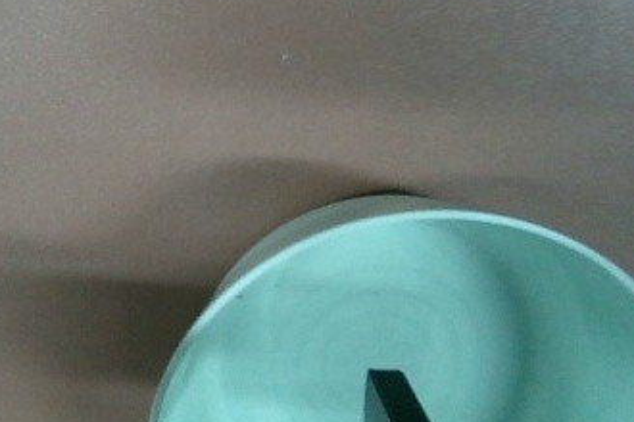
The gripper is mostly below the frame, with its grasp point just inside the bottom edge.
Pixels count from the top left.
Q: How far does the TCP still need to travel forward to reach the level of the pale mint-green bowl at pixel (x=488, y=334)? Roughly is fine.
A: 4 centimetres.
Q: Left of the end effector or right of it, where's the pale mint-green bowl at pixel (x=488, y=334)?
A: Right.
